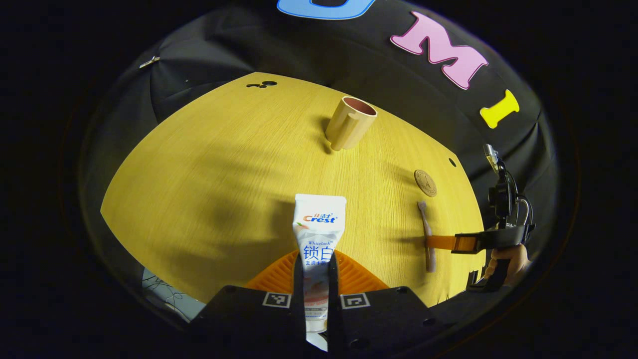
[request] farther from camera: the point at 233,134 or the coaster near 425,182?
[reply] the coaster near 425,182
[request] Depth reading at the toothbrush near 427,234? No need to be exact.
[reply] approx. 0.25 meters
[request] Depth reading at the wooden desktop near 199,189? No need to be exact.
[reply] approx. 0.19 meters
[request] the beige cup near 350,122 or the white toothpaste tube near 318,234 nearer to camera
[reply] the white toothpaste tube
